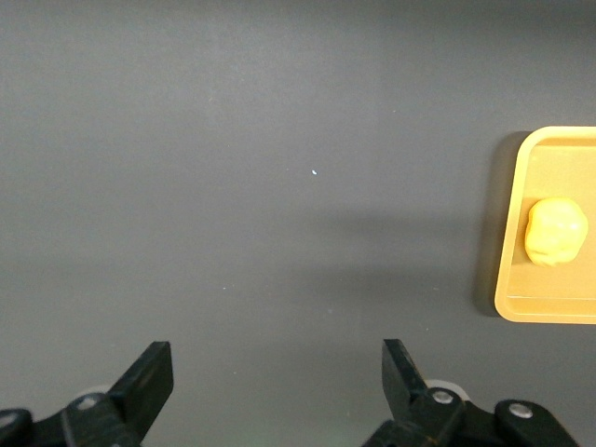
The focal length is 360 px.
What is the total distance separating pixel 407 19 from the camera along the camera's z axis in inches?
17.06

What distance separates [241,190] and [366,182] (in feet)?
0.556

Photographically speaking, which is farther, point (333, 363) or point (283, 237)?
point (333, 363)

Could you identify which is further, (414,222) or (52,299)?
(52,299)

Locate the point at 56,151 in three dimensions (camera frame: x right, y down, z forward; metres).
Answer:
(-0.335, -0.104, 0.490)

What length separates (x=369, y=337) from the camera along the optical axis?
21.48 inches

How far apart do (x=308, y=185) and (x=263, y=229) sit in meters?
0.089

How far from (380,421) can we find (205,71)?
23.12 inches

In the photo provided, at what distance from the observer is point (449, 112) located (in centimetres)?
45.9

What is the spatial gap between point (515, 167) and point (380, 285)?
24.0cm

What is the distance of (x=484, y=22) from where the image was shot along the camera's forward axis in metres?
0.431

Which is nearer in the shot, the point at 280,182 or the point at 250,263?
the point at 280,182

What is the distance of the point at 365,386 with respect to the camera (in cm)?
56.8

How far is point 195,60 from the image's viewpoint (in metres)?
0.454

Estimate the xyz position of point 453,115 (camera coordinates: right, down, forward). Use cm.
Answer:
(19.6, -14.4, 45.9)

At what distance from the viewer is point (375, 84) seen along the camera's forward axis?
0.454 metres

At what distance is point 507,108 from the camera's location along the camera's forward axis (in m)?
0.455
